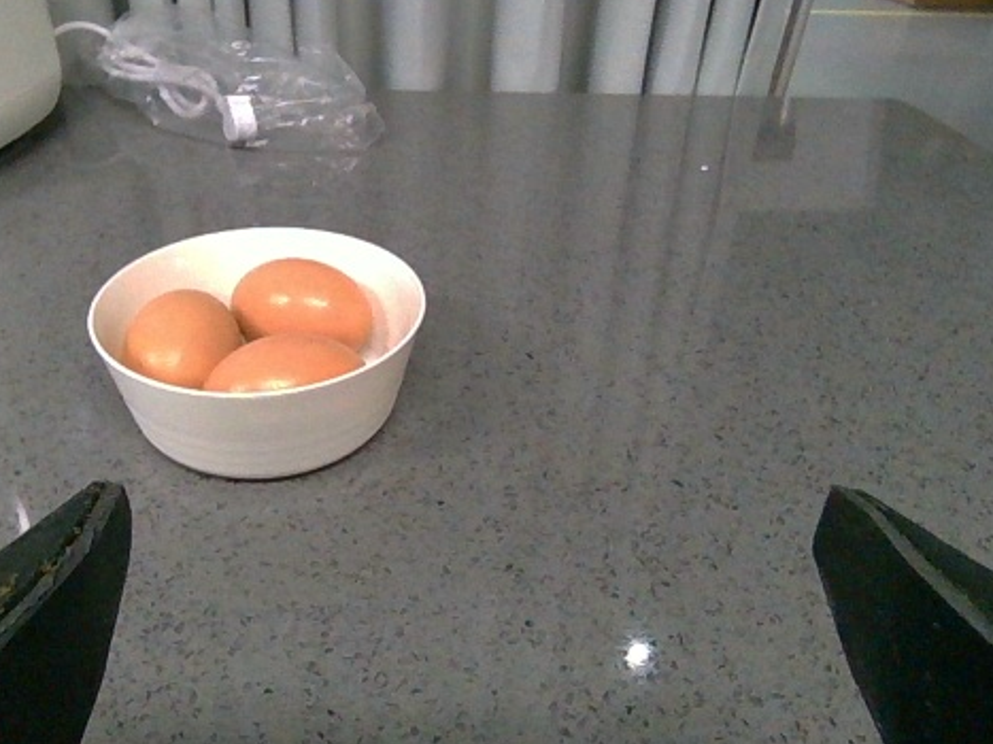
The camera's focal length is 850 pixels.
Which is the closer one to the gripper tips, the top egg at pixel (292, 294) or the white bowl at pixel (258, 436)? Reply in plain English.
Looks like the white bowl.
